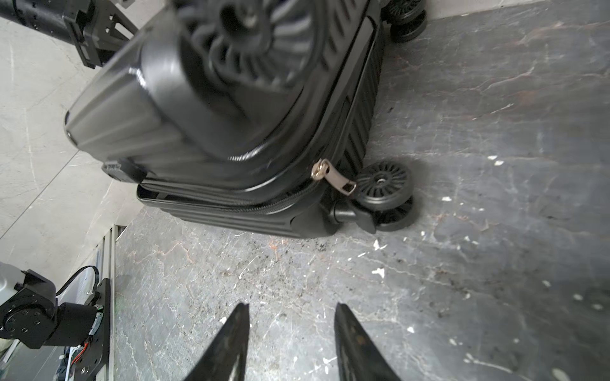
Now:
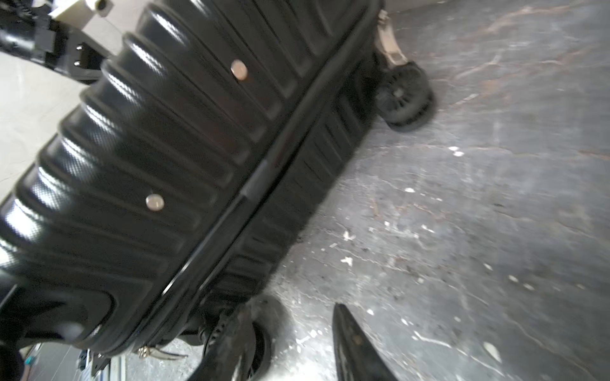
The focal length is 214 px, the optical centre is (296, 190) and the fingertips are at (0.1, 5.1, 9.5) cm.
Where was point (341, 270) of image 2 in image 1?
[372, 282]
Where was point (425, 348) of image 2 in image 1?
[481, 372]
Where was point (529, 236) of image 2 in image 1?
[591, 251]
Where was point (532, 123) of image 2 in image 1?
[579, 134]
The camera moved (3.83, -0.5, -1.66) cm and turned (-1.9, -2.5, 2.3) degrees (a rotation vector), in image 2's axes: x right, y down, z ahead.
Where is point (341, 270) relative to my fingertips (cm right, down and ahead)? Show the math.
In image 1: (372, 282)
Lens distortion: small
With the camera's turn undone = (372, 282) rotated by (1.9, 2.5, -2.3) degrees = (385, 272)
Disparity in x = 385 - 341 = 44 px
Pixels from centre = 385 - 296 = 89 px
Depth = (focal length * move right - pixels from centre * move ahead) / disparity = (214 * 3.83 - 89 * (-1.66)) / 44 = (819.62 - (-147.74)) / 44 = 967.36 / 44 = 22.0 cm
Right of the camera ~ 4.6 cm
Down from the camera ~ 7.7 cm
Offset = (right, down, depth) - fingertips = (4.6, 7.7, 22.0) - (0.1, 5.1, 9.5) = (4.5, 2.6, 12.5) cm
Between the fingers? no
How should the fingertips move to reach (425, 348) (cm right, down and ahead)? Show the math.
In image 1: (481, 372)
Lens distortion: small
With the camera's turn undone = (481, 372) rotated by (1.9, 2.5, -2.3) degrees = (500, 359)
Disparity in x = 500 - 425 = 75 px
Pixels from centre = 500 - 296 = 204 px
Depth = (focal length * move right - pixels from centre * move ahead) / disparity = (214 * 3.83 - 204 * (-1.66)) / 75 = (819.62 - (-338.64)) / 75 = 1158.26 / 75 = 15.4 cm
Right of the camera ~ 9.3 cm
Down from the camera ~ 10.6 cm
Offset = (right, down, depth) - fingertips = (9.3, 10.6, 15.4) - (0.1, 5.1, 9.5) = (9.2, 5.5, 5.9) cm
Between the fingers? no
